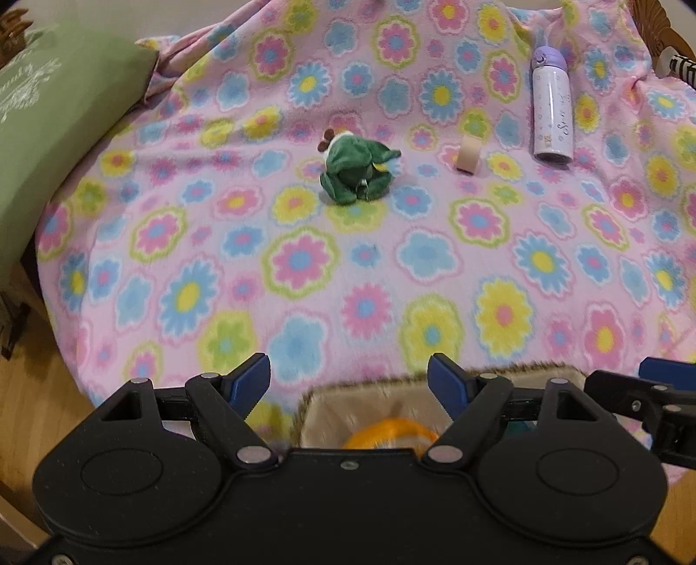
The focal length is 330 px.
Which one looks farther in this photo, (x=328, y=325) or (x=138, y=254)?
(x=138, y=254)

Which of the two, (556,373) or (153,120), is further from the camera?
(153,120)

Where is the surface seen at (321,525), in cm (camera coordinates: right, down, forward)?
(-0.5, 4.0, 4.2)

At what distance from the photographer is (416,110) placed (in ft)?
1.339

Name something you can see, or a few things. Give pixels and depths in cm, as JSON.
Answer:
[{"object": "green plush toy", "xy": [355, 167], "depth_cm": 31.8}, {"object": "flowered blanket", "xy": [305, 261], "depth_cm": 28.6}]

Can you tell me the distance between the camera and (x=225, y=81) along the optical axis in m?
0.393

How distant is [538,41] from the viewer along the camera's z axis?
1.136ft

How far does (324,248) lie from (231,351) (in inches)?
4.90

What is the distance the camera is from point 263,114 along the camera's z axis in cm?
39.8

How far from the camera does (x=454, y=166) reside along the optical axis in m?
0.390

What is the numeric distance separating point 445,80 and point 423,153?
12.2 centimetres

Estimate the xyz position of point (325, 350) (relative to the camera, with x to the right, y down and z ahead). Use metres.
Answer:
(-0.019, 0.050, 0.235)

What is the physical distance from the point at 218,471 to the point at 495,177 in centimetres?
42.5

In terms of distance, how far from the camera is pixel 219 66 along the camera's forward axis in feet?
1.231

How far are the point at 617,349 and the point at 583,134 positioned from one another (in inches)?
13.88

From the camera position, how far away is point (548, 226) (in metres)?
0.311

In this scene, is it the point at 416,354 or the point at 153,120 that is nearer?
the point at 416,354

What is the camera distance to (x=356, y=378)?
22.8 centimetres
